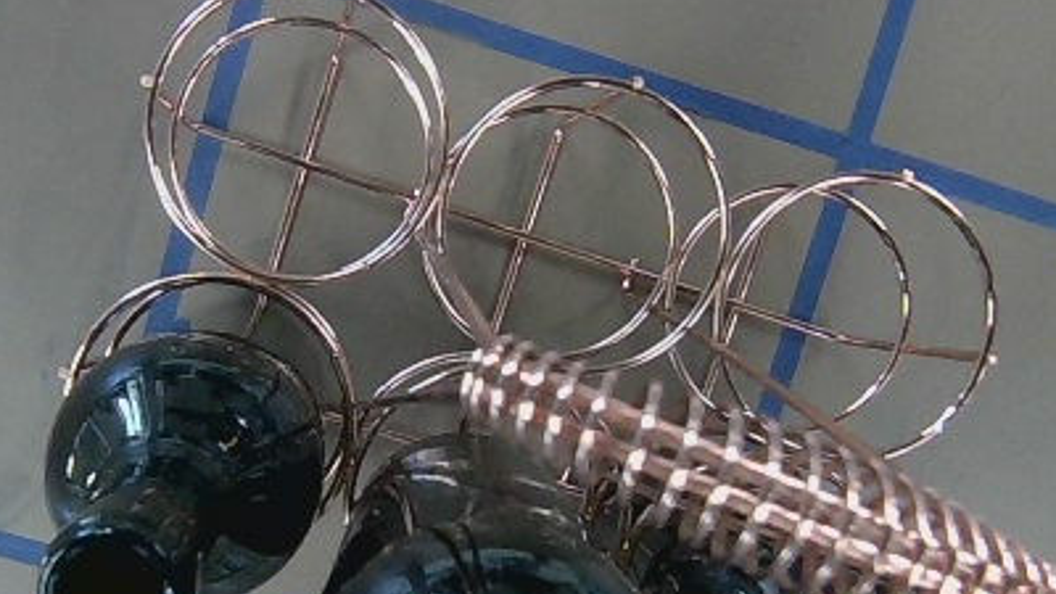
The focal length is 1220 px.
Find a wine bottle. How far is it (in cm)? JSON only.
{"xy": [183, 455], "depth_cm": 28.0}
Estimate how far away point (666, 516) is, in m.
0.158
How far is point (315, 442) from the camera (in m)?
0.322
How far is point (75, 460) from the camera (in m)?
0.304
